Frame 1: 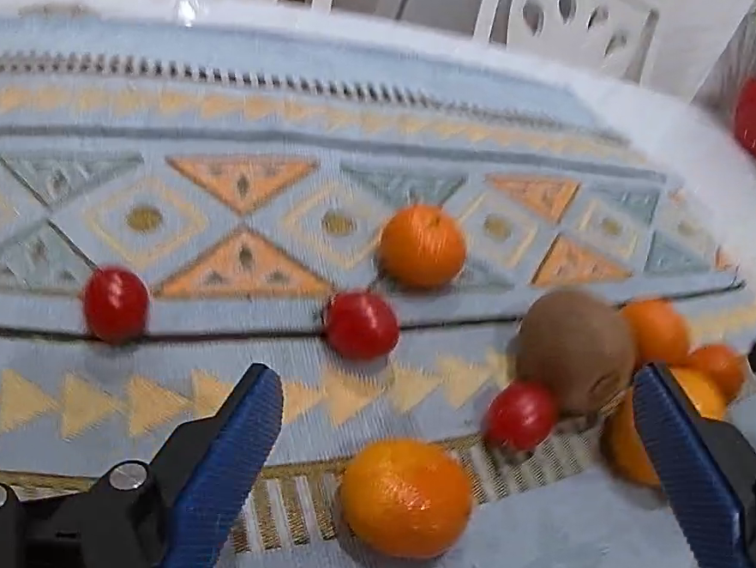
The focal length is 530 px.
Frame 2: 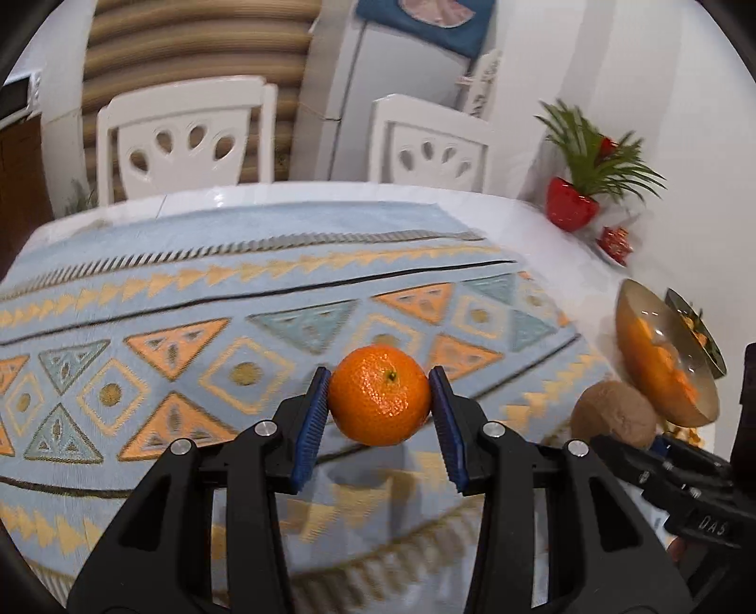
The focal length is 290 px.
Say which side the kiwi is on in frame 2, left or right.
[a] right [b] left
a
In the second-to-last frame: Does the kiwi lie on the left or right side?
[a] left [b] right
b
